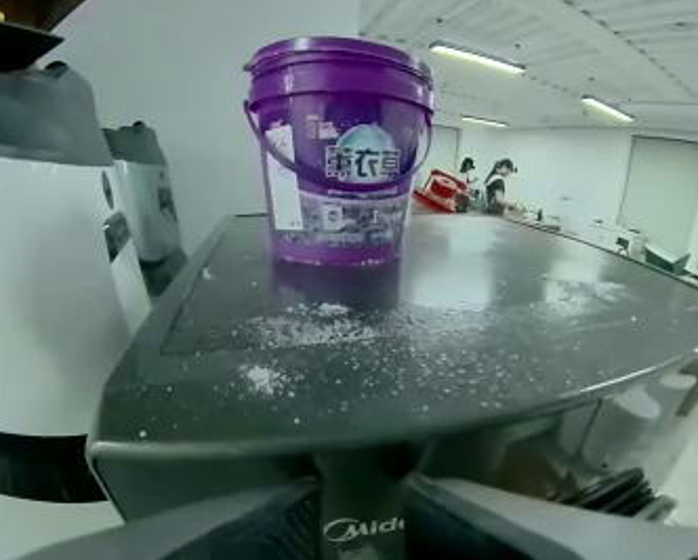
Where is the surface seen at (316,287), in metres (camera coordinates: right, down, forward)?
(-0.025, 0.005, 0.239)

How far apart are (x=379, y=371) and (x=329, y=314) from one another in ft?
0.212

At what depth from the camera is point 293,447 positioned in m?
0.098

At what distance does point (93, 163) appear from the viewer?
1.206 feet

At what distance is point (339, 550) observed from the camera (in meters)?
0.108

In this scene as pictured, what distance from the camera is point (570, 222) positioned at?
197.49 inches

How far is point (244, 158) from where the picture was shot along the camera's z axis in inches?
55.39

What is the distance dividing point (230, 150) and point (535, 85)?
4948 mm

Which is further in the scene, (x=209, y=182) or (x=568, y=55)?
(x=568, y=55)

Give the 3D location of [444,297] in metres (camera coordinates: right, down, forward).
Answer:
(0.070, 0.012, 0.225)

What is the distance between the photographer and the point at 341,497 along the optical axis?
10.2 cm

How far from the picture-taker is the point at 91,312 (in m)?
0.318

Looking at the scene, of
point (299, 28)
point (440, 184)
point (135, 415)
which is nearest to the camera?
point (135, 415)

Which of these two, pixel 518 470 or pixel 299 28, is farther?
pixel 299 28

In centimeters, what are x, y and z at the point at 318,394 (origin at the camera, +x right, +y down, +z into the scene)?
(-1.2, 4.6, 12.1)

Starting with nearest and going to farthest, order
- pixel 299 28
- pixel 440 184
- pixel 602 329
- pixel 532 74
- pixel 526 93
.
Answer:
pixel 602 329 < pixel 440 184 < pixel 299 28 < pixel 532 74 < pixel 526 93

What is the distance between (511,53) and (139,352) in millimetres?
4909

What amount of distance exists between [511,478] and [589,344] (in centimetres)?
10.2

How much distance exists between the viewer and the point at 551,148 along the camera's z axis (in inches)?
205.67

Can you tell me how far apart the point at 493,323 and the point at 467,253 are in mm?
191

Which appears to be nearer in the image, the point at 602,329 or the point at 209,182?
the point at 602,329

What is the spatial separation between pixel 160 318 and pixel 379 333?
13.4cm

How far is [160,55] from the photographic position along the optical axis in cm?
115.1
